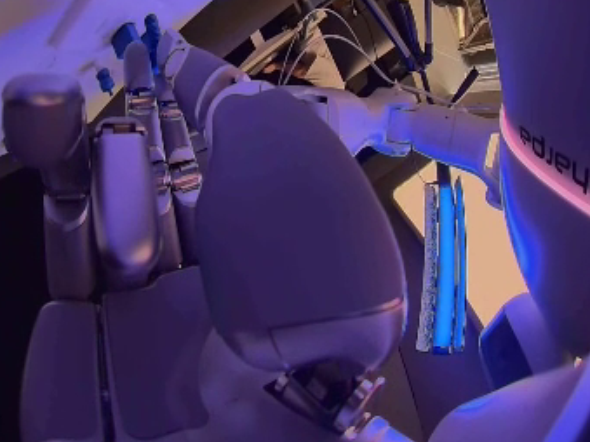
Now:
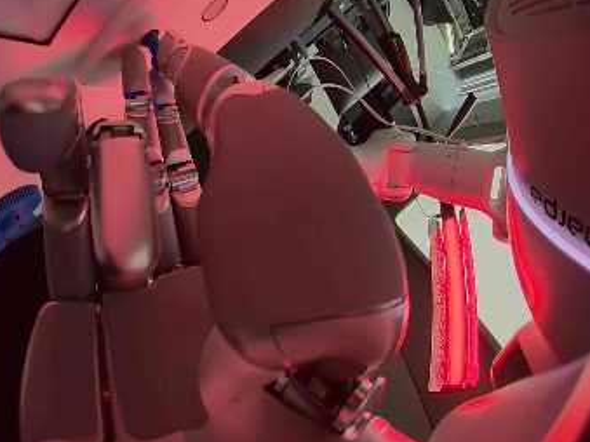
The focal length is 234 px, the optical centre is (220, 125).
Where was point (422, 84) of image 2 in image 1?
[427, 53]
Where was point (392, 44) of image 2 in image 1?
[400, 9]
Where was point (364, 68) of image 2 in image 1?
[373, 34]
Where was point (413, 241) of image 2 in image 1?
[409, 217]
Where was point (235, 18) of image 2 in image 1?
out of view
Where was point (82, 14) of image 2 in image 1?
out of view
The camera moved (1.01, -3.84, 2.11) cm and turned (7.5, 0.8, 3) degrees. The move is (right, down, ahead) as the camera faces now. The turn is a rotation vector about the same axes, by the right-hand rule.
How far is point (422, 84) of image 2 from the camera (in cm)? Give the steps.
In image 1: (427, 53)
Lens distortion: too large to triangulate
Depth ≈ 55.1 cm
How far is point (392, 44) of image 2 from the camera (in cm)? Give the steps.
In image 1: (400, 9)
Lens distortion: too large to triangulate
Depth ≈ 57.1 cm
